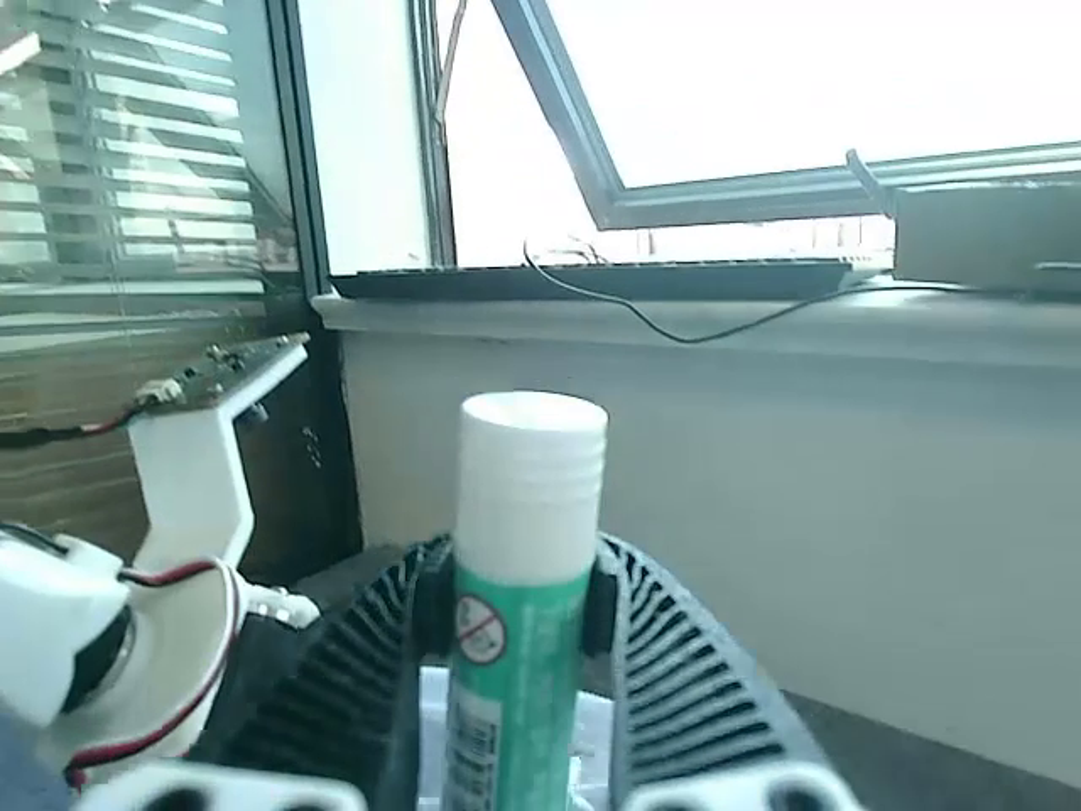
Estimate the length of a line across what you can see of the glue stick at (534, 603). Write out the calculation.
True span ≈ 1.9 cm
Edge pixels: (454, 598), (582, 606)
Span in the image = sqrt((582 - 454)^2 + (606 - 598)^2) = 128 px
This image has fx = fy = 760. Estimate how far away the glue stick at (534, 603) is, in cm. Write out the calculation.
Depth = focal length * true span / span in the image = 760 * 1.9 / 128 = 11.3 cm
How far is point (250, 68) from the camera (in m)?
0.681
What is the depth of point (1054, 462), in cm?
39.5
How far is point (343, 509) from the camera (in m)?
0.785
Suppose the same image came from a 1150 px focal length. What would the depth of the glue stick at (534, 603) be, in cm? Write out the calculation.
Depth = focal length * true span / span in the image = 1150 * 1.9 / 128 = 17.1 cm
